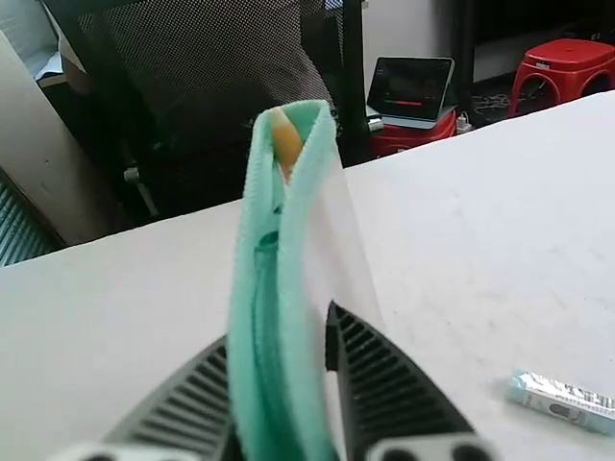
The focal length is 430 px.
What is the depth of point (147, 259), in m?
0.458
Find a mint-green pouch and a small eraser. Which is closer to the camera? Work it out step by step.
Mint-green pouch: pixel (279, 370), depth ≈ 9.2 cm
Small eraser: pixel (590, 410), depth ≈ 24.5 cm
Depths: 9.2 < 24.5
Answer: mint-green pouch
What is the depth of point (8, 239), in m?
0.842
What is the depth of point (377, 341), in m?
0.113
